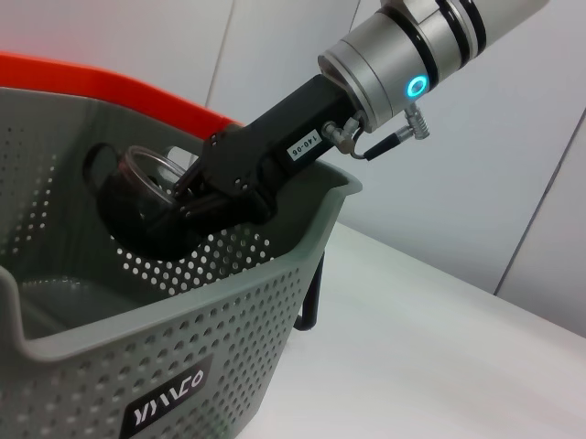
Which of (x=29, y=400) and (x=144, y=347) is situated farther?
(x=144, y=347)

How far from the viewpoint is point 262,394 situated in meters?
0.396

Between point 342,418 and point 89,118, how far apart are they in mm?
322

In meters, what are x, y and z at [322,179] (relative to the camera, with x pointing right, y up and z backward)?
(0.025, 0.031, -0.397)

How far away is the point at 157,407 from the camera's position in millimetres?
248

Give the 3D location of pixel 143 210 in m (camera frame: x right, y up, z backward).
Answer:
(-0.094, 0.008, -0.367)

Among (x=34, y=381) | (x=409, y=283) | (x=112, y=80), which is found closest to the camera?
(x=34, y=381)

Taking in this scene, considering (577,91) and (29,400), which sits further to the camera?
(577,91)

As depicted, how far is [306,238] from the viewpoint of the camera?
12.74 inches

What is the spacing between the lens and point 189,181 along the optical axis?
377mm

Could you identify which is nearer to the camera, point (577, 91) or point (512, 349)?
point (512, 349)

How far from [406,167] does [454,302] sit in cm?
26.5

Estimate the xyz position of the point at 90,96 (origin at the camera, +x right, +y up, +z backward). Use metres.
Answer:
(-0.160, 0.104, -0.457)

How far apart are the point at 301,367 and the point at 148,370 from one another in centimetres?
29.7

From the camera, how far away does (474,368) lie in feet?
2.036

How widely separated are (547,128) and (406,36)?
627 millimetres

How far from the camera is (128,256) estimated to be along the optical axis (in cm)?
49.3

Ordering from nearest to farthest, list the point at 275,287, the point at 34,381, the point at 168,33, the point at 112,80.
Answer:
1. the point at 34,381
2. the point at 275,287
3. the point at 112,80
4. the point at 168,33

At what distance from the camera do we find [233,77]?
2.221 ft

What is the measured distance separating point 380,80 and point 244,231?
6.46 inches

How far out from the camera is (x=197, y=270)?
0.466 meters

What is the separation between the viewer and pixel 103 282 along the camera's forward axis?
1.657 ft

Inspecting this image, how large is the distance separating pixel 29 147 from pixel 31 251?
3.65 inches
